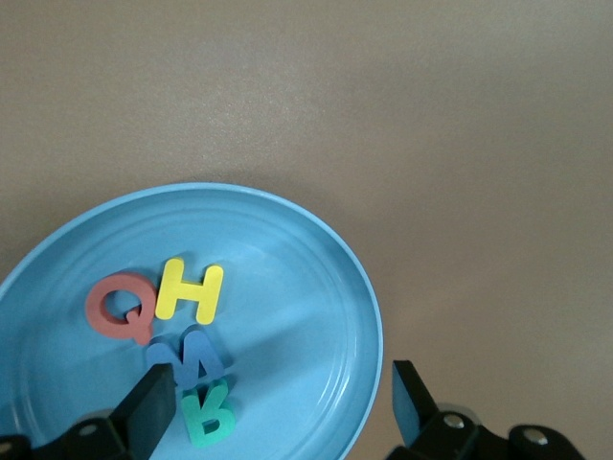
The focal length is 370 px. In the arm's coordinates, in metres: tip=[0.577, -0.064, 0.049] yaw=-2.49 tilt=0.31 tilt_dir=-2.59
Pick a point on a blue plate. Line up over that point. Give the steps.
Blue plate: at (294, 333)
Going straight down, the gripper lands at: (262, 324)
Offset right in the image ≈ 0.019 m
Offset up in the image ≈ -0.008 m
Image right, in the arm's axes = (cos(yaw), sin(yaw)) = (cos(-2.49), sin(-2.49)) = (-0.795, -0.606)
Image up, in the arm's axes = (-sin(yaw), cos(yaw)) = (0.606, -0.795)
Move = offset right * image right + offset up * image up = 0.019 * (-0.795, -0.606) + (-0.008) * (0.606, -0.795) = (-0.020, -0.005) m
Target = tip + move = (0.577, -0.064) + (-0.020, -0.005) = (0.557, -0.069) m
Distance to move = sqrt((-0.020)^2 + (-0.005)^2) = 0.021 m
Lined up before the move (within 0.02 m)? 0.021 >= 0.02, so no
